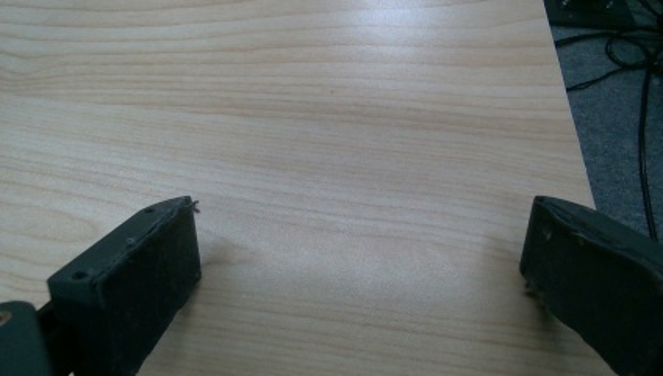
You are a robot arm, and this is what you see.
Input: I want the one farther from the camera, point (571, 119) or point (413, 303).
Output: point (571, 119)
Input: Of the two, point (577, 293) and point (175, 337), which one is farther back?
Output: point (175, 337)
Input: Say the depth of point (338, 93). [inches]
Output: 5 inches
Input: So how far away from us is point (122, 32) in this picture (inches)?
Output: 6 inches
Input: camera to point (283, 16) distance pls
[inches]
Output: 6 inches
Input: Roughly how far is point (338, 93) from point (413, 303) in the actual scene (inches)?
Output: 3 inches
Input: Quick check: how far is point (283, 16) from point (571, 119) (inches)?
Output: 5 inches
